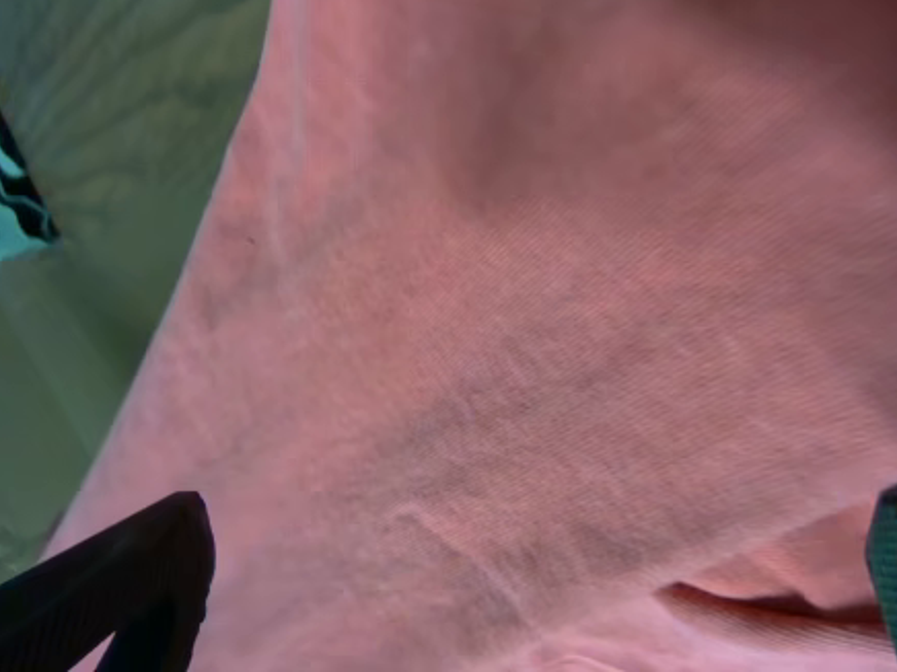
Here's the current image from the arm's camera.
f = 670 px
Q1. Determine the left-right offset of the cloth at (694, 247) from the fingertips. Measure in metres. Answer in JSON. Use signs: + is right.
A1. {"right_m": 0.026}

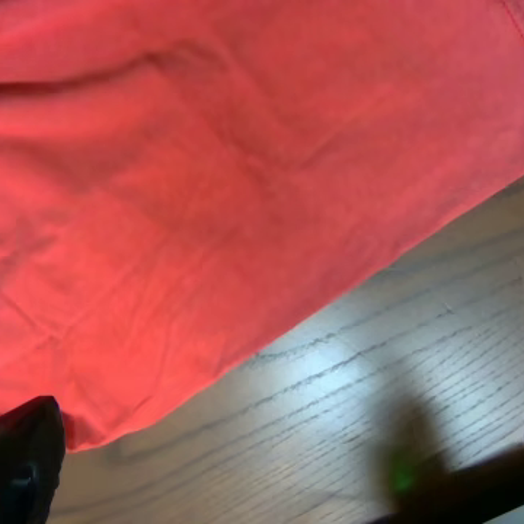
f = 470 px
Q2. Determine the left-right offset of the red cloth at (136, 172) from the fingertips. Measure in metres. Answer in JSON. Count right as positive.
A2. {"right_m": -0.098}

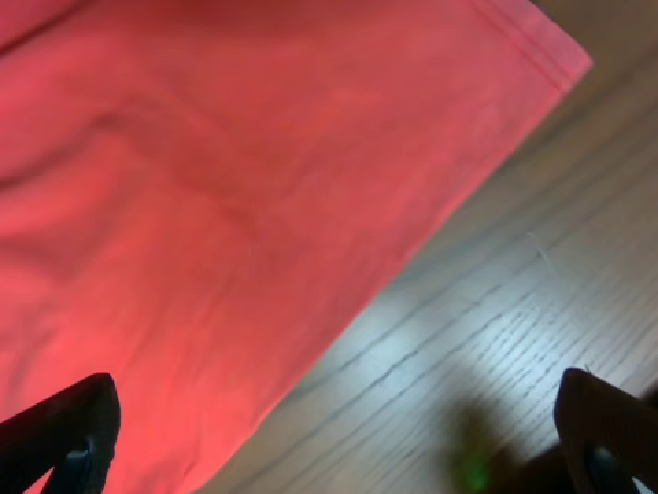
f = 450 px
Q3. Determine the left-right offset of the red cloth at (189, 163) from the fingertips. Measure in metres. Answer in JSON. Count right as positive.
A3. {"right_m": -0.082}

